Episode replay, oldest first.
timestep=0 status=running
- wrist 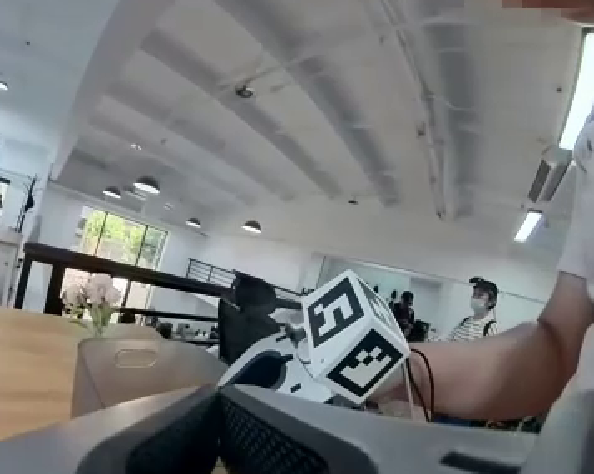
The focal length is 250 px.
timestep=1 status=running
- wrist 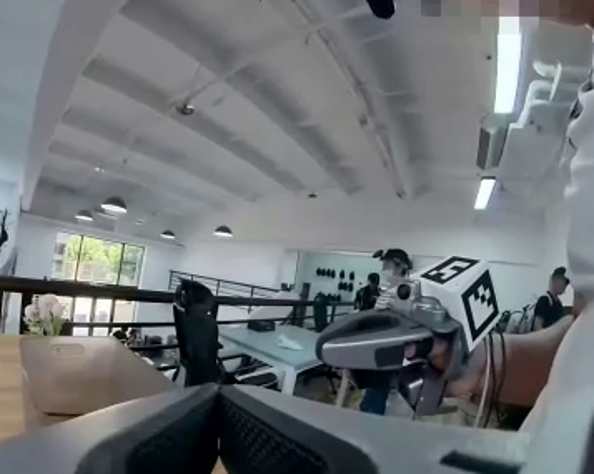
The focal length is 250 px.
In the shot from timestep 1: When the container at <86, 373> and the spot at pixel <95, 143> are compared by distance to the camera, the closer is the container at <86, 373>.
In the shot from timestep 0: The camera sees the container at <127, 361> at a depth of 0.34 meters.
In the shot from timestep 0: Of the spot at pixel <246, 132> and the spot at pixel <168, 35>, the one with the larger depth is the spot at pixel <246, 132>.
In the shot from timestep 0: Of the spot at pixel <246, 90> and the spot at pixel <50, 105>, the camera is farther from the spot at pixel <50, 105>.
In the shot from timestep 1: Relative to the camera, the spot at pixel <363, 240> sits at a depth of 6.03 meters.
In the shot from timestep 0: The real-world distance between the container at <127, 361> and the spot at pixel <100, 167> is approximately 6.66 meters.
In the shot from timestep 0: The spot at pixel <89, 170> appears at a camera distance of 4.71 meters.
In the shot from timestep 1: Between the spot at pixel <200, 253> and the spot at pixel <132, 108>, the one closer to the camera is the spot at pixel <132, 108>.
